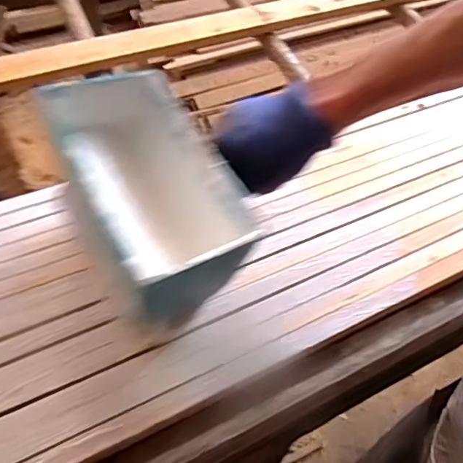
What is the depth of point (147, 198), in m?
0.322
